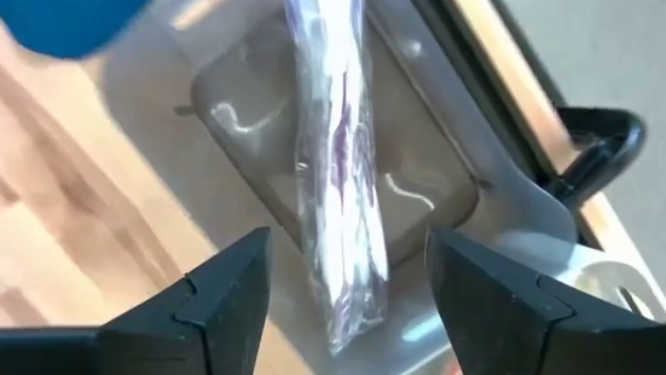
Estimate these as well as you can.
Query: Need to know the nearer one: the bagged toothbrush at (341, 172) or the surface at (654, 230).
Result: bagged toothbrush at (341, 172)
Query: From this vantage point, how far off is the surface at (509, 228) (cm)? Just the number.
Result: 24.1
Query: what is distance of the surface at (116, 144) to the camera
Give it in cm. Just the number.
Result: 24.6
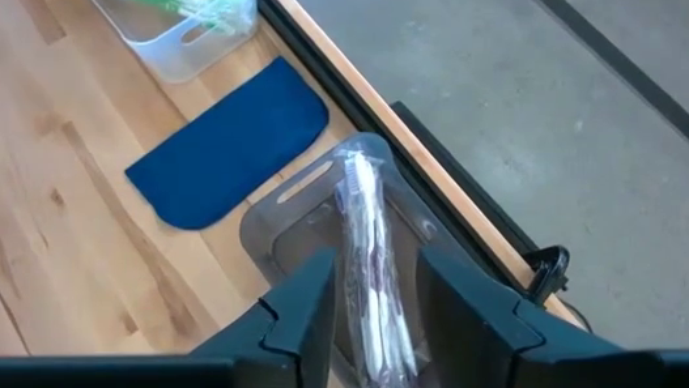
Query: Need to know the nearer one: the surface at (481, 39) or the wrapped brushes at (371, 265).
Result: wrapped brushes at (371, 265)
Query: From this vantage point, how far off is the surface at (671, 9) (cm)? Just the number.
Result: 149.2
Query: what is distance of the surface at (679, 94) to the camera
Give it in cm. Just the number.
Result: 138.9
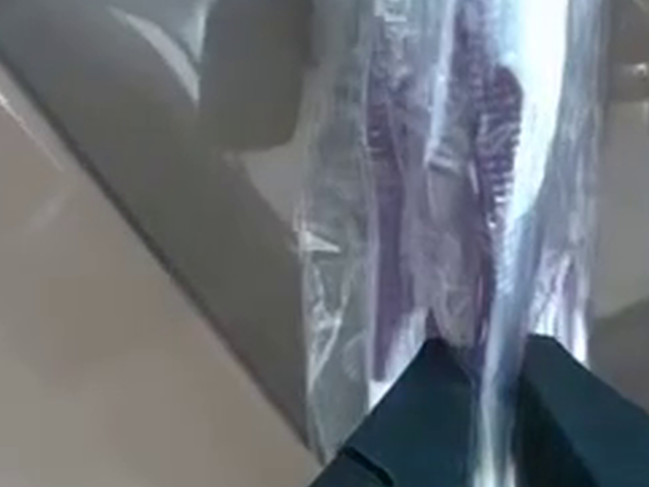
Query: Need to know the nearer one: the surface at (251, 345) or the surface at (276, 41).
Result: surface at (276, 41)
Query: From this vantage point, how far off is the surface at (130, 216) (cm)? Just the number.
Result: 17.0
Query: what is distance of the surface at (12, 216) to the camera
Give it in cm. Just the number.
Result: 17.3
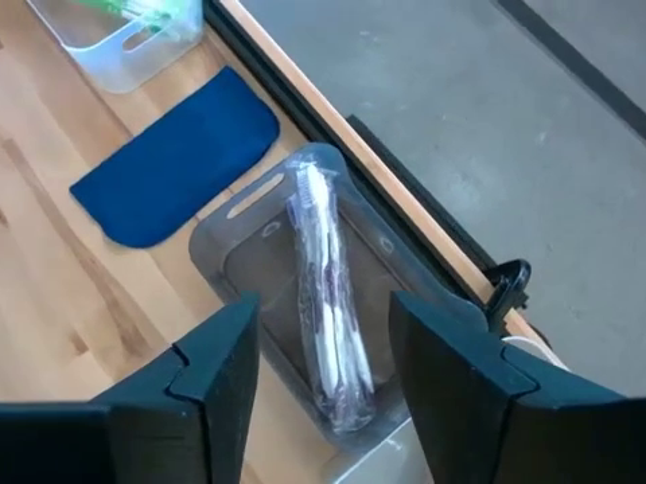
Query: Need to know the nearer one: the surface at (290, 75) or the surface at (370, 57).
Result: surface at (290, 75)
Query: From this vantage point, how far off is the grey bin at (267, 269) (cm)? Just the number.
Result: 38.8
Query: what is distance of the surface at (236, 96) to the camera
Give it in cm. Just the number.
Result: 42.8
